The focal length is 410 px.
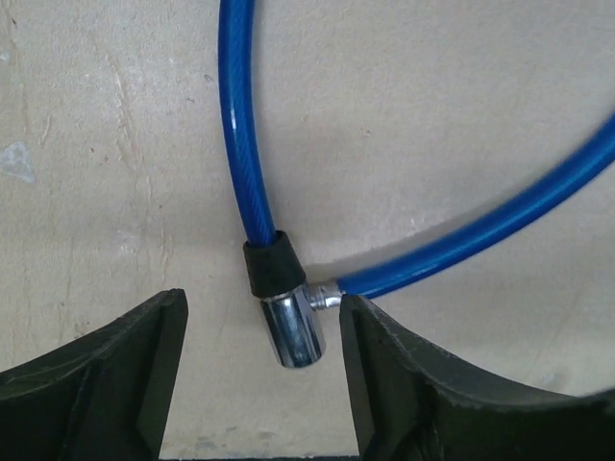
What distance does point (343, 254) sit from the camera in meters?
0.190

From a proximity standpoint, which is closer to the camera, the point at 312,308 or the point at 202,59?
the point at 202,59

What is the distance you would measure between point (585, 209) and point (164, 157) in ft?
0.602

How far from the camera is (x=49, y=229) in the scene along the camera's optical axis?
180mm

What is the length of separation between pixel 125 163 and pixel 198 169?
3.1 centimetres

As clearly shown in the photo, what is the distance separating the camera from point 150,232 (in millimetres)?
183

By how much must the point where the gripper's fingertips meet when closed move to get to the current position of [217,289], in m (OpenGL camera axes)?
(-0.027, -0.003, -0.047)

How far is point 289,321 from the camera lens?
0.175m

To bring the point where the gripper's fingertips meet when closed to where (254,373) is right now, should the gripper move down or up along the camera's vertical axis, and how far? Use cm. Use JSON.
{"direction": "down", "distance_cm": 4.9}

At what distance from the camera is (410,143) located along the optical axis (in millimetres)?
173

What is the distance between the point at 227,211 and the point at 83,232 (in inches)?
2.65

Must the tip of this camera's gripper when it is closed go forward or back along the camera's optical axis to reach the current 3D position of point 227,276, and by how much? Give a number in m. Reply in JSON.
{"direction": "forward", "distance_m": 0.045}

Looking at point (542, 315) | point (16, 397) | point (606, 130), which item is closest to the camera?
point (16, 397)

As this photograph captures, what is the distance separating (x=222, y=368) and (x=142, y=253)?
0.243ft

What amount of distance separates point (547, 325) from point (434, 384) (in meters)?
0.169

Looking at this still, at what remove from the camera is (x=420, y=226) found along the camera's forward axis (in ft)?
0.611

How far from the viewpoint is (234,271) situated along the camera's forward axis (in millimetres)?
191

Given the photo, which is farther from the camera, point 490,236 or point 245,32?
point 490,236

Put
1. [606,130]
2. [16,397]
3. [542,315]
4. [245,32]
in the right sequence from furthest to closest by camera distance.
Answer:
[542,315] > [606,130] > [245,32] > [16,397]

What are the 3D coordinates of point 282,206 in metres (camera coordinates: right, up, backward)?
(-0.011, 0.010, -0.180)

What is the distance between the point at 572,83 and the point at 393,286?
0.107m

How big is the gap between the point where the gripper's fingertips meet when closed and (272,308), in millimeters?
26

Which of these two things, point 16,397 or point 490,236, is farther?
point 490,236

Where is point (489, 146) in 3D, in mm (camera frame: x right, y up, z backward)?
(75, 35, -174)

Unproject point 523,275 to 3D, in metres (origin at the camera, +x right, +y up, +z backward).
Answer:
(0.101, -0.021, -0.198)

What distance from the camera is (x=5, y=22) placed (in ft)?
0.489

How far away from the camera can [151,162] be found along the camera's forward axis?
171 millimetres
